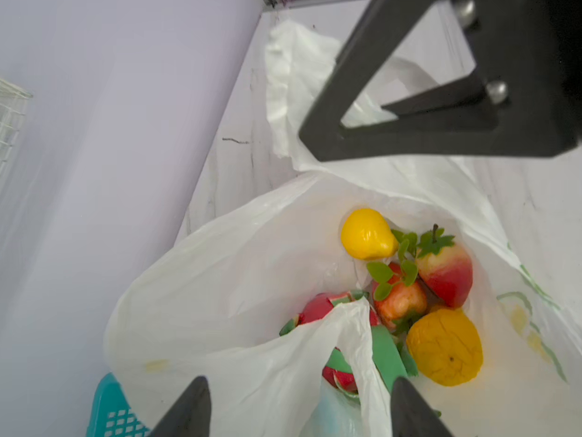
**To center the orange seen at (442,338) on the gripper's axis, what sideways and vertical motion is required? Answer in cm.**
12.9 centimetres to the right, 13.0 centimetres down

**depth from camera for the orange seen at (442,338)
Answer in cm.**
approximately 28.2 centimetres

